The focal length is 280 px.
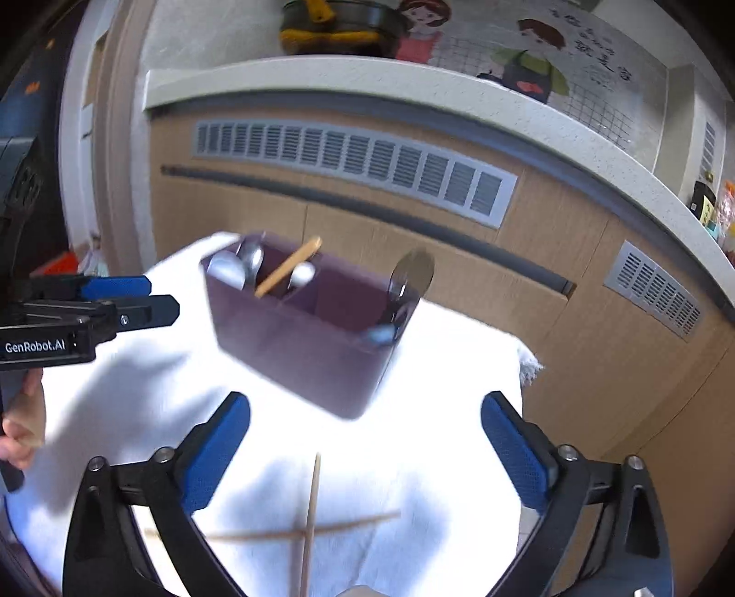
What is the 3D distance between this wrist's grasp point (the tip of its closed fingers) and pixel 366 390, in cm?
9.1

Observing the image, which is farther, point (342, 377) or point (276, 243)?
point (276, 243)

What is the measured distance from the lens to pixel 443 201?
0.351m

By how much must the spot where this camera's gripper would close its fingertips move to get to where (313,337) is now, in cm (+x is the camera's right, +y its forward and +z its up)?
(-3.8, 6.9, 1.8)

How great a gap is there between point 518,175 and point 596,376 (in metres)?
0.384

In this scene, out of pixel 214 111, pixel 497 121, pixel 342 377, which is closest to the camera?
pixel 342 377

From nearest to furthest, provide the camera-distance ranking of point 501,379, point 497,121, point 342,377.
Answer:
point 342,377
point 497,121
point 501,379

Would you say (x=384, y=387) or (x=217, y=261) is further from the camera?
(x=384, y=387)

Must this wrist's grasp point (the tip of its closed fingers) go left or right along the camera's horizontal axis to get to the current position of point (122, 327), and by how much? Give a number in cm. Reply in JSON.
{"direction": "left", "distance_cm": 12.2}

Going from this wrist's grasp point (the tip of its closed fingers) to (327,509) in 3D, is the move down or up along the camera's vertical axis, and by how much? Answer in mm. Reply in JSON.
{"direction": "down", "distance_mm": 114}

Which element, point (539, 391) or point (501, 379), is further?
point (539, 391)

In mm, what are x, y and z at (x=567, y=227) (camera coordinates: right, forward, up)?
(274, 300, 115)

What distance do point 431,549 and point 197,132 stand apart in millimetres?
710

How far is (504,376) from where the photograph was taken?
1.079ft

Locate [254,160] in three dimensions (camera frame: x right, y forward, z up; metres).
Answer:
(-0.190, 0.407, 0.258)

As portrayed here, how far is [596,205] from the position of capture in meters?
0.266

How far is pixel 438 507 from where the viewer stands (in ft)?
0.620

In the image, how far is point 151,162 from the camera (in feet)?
1.580

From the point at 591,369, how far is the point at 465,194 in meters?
0.380

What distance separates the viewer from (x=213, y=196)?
0.474 meters

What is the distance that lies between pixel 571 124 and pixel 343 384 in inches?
15.05

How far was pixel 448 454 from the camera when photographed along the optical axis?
23.2 cm

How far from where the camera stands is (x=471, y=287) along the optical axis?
0.400 meters

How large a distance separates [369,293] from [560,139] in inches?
11.71

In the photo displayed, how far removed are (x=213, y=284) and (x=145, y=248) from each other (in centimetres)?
62.1

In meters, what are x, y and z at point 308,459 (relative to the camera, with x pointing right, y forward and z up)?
(-0.047, 0.208, -0.122)

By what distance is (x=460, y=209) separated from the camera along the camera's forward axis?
0.348 metres
